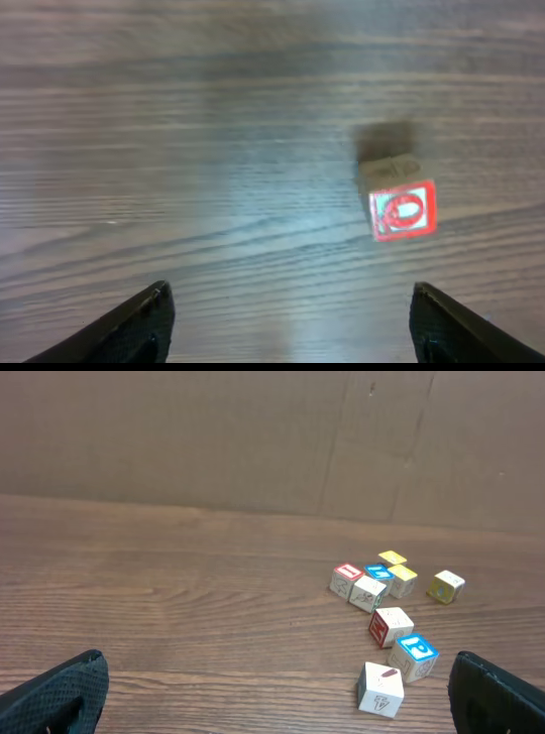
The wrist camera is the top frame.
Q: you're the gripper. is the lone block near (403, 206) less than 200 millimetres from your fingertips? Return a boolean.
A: true
